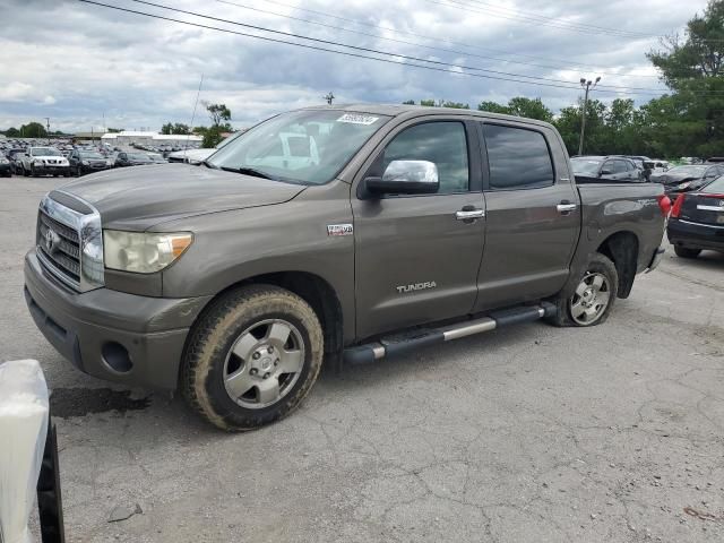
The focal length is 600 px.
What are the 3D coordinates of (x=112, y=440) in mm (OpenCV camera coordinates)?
(-1341, 909, 3201)

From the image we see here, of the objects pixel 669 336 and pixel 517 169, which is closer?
pixel 517 169

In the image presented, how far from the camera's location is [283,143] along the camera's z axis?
4086mm

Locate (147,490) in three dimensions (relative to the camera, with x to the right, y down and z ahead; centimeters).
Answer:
(-101, 103, 279)

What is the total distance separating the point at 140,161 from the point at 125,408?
3569 centimetres

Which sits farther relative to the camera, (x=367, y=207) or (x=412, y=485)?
(x=367, y=207)

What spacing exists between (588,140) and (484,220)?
77.7 m

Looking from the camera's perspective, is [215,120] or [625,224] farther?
[215,120]

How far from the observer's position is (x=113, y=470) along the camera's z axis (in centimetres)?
293

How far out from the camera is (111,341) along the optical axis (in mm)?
2893

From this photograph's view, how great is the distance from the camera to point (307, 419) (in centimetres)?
354

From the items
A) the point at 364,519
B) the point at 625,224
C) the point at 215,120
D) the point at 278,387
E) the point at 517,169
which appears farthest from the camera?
the point at 215,120

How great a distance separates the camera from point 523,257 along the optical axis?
4.52 meters

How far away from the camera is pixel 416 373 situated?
14.0 feet

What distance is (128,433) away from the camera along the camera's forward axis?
129 inches

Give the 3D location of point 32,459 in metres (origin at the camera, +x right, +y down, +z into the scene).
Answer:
(-0.65, 0.37, 1.18)

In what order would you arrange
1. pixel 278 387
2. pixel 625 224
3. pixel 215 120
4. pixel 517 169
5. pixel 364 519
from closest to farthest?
pixel 364 519 < pixel 278 387 < pixel 517 169 < pixel 625 224 < pixel 215 120

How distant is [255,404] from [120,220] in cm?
121

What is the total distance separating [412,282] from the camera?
3.85m

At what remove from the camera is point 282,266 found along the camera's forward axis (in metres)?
3.25

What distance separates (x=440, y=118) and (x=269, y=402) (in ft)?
7.27

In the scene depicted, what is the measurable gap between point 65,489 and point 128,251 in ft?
3.74

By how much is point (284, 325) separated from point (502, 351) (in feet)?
7.25
